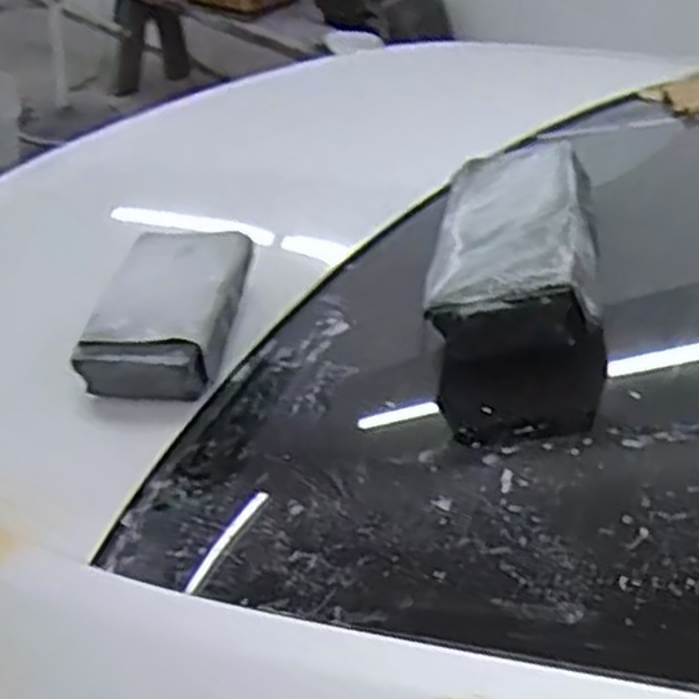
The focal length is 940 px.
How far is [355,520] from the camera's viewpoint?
1.328ft

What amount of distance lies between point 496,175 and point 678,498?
35.0 centimetres

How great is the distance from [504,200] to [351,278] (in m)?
0.127

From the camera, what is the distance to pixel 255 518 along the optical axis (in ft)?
1.397

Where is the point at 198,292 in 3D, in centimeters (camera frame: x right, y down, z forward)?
(-9.1, -3.3, 57.5)

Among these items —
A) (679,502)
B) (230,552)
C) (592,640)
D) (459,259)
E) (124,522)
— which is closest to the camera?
(592,640)

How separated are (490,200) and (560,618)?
0.348 metres

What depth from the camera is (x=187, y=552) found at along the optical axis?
0.427 meters

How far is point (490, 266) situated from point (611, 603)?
0.743 ft

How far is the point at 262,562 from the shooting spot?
396 mm

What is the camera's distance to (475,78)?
2000 millimetres

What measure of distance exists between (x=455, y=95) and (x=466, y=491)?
1700 millimetres

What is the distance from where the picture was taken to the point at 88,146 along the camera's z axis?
0.942 meters

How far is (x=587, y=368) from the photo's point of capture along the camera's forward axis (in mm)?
457

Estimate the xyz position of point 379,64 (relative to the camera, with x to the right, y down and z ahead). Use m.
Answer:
(0.054, -0.520, 1.856)

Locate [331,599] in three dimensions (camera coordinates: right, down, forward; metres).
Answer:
(-0.007, 0.099, 0.364)

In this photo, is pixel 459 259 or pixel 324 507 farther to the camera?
pixel 459 259

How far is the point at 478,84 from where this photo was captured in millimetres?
2015

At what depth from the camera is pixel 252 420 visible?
517mm

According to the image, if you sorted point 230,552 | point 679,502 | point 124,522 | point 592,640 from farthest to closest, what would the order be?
point 124,522, point 230,552, point 679,502, point 592,640

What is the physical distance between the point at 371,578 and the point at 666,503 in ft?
0.384

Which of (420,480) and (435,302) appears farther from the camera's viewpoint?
(435,302)

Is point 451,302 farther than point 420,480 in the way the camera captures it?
Yes
